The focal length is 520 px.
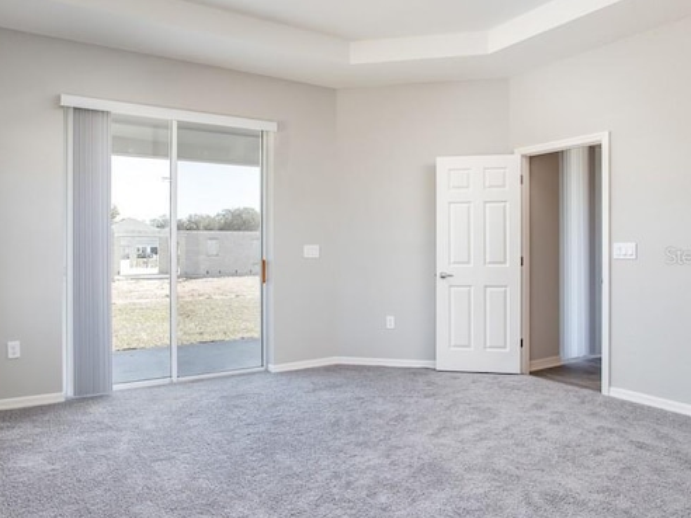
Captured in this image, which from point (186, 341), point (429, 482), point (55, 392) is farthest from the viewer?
point (186, 341)

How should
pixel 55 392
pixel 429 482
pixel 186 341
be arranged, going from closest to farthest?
pixel 429 482 < pixel 55 392 < pixel 186 341

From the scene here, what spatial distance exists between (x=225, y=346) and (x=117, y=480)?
2264mm

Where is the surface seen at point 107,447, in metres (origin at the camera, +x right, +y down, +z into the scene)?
(-1.37, 1.08, 2.95)

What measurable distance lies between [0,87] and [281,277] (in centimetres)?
266

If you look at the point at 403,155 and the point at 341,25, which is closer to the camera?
the point at 341,25

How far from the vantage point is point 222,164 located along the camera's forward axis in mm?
4667

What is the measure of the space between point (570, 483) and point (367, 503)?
3.34ft

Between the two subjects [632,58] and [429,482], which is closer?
[429,482]

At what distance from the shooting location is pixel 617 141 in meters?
4.17

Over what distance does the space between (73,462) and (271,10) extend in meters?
3.31

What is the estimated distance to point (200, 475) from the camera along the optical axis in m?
2.62

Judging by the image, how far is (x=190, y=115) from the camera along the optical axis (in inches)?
172

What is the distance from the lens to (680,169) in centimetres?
380

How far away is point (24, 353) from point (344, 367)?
8.95ft

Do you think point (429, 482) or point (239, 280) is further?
point (239, 280)

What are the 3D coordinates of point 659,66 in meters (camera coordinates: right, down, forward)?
(2.22, -1.37, 3.89)

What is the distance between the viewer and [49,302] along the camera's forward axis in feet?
12.3

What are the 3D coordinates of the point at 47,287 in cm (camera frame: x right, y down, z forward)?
(-221, 21, 374)

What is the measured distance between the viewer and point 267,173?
4885 mm

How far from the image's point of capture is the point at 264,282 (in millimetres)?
4875

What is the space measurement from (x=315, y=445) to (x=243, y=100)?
309 cm

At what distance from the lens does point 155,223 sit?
4.30 m
